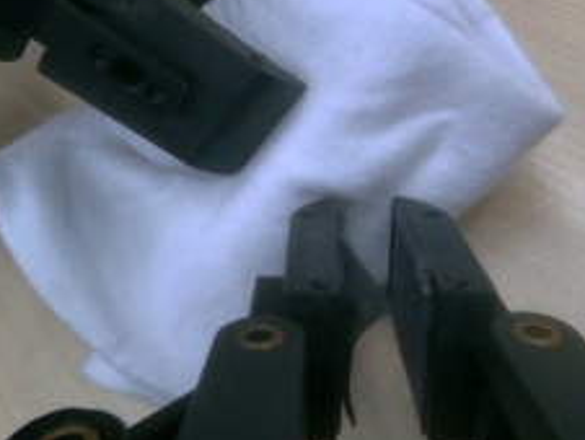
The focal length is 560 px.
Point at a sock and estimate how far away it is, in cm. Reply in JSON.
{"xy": [386, 78], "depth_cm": 9.4}
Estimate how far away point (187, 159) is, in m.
0.097
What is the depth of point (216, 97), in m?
0.092
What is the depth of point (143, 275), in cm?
10.3
